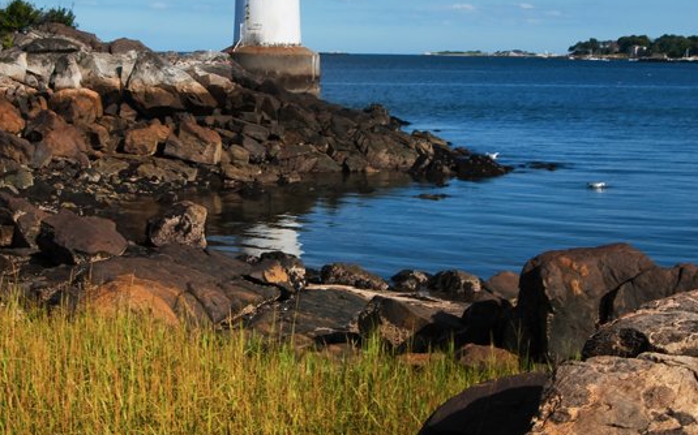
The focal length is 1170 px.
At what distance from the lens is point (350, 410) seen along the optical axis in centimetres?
735

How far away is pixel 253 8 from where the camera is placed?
5495 centimetres

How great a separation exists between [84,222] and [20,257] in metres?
1.23

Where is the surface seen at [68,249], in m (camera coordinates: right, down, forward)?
(-3.91, 0.44, 16.41)

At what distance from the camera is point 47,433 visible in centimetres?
646

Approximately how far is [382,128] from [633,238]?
55.3 ft

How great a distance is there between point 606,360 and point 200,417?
9.19 feet

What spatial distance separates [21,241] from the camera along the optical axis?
18.6m

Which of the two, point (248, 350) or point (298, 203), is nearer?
point (248, 350)

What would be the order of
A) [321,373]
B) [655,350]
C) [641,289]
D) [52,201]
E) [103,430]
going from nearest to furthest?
[655,350]
[103,430]
[321,373]
[641,289]
[52,201]

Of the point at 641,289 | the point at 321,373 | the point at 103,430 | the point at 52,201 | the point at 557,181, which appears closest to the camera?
the point at 103,430

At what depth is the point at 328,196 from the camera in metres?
31.2

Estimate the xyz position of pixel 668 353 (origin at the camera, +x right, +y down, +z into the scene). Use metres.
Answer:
(1.31, 0.56, 4.78)

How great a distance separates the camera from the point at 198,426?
6601 mm

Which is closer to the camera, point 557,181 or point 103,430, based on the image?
point 103,430

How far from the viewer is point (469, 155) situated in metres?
39.6

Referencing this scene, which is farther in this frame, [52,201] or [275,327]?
[52,201]

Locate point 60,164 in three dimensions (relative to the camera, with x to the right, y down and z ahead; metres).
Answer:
(-7.05, -1.30, 28.69)

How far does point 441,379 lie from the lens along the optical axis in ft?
28.1

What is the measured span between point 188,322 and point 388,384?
3692 mm

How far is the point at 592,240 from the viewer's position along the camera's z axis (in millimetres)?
24496

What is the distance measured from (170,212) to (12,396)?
541 inches

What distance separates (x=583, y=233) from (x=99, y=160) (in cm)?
1247
